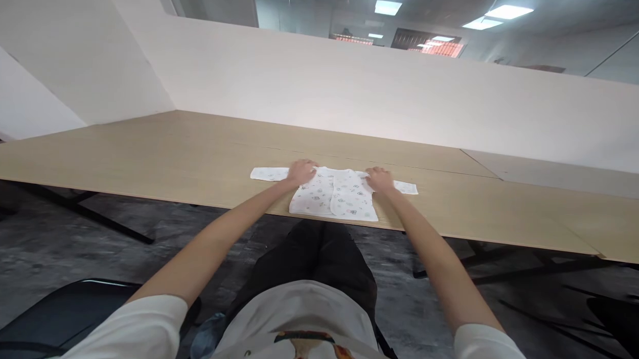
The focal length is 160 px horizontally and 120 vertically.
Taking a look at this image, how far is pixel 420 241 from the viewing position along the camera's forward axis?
0.300m

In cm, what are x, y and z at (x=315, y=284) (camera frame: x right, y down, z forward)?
(-0.9, 34.1, 39.4)

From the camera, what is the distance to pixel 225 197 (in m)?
0.473

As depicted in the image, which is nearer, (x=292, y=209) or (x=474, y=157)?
(x=292, y=209)

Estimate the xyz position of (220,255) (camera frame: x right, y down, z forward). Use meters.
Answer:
(-0.148, 0.151, 0.253)

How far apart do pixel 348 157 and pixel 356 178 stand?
0.578 feet

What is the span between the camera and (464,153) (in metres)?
0.939

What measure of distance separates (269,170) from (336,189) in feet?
0.816

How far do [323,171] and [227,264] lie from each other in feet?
2.928

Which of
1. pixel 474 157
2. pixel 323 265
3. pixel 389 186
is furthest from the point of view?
pixel 474 157

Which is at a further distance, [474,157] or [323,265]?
[474,157]

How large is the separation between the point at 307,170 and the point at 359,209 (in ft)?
0.673

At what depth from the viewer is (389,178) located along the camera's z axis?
0.447 m

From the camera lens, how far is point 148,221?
111.3 centimetres

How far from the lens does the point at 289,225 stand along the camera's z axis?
3.658ft

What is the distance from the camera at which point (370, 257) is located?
3.372ft

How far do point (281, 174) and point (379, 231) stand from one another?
1.018m

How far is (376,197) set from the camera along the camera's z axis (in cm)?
49.3

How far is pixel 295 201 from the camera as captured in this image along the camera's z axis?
1.495ft

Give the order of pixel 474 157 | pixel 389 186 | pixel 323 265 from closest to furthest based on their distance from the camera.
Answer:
pixel 389 186, pixel 323 265, pixel 474 157

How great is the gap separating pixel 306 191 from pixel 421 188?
0.416m

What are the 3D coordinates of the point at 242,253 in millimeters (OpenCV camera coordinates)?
(-439, 567, 962)
